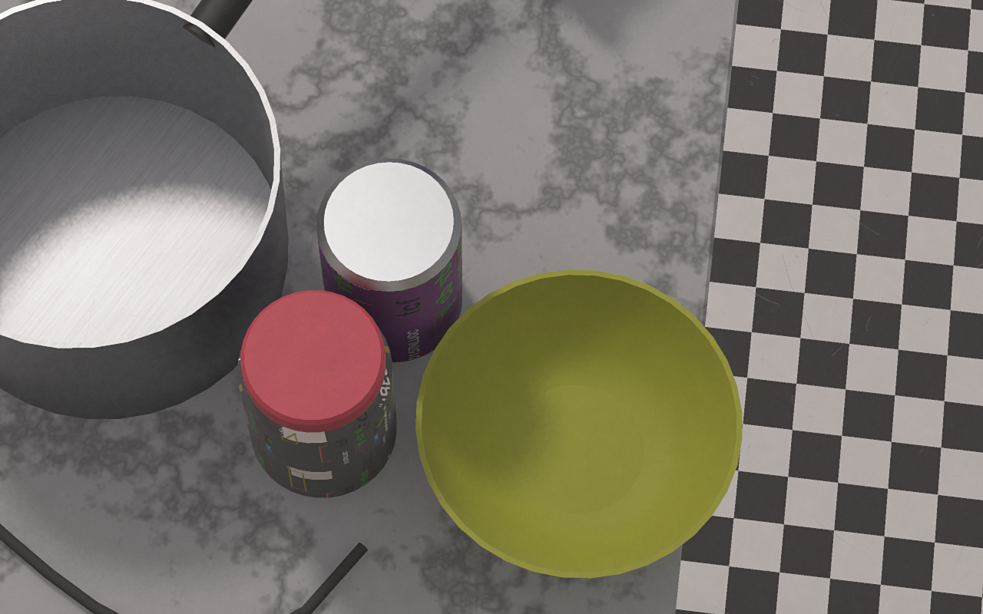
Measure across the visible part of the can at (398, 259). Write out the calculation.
Physical size ≈ 7.2 cm
Edge pixels: (321, 263), (461, 257)
Size in the image = √((461 − 321)² + (263 − 257)²) = 140 px
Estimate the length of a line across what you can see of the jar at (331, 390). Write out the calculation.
Physical size ≈ 7.6 cm
Edge pixels: (244, 408), (392, 379)
Size in the image = √((392 − 244)² + (408 − 379)²) = 151 px
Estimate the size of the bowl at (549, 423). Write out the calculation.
Physical size ≈ 16.9 cm
Edge pixels: (415, 423), (741, 423)
Size in the image = 741 − 415 = 326 px
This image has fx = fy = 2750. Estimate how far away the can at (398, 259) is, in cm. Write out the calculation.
Distance from the camera = focal length × physical size / size in the image = 2750 × 7.2 / 140 = 141.4 cm
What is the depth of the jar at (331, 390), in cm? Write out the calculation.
Distance from the camera = focal length × physical size / size in the image = 2750 × 7.6 / 151 = 138.4 cm
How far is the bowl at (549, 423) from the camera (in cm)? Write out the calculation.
Distance from the camera = focal length × physical size / size in the image = 2750 × 16.9 / 326 = 142.6 cm
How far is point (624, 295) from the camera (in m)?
1.460
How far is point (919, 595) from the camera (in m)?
2.303
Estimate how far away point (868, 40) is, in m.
2.495
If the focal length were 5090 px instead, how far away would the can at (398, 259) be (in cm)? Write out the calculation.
Distance from the camera = focal length × physical size / size in the image = 5090 × 7.2 / 140 = 261.8 cm
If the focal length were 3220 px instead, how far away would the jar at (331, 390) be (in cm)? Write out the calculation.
Distance from the camera = focal length × physical size / size in the image = 3220 × 7.6 / 151 = 162.1 cm
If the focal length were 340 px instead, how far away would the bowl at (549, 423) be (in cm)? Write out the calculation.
Distance from the camera = focal length × physical size / size in the image = 340 × 16.9 / 326 = 17.6 cm
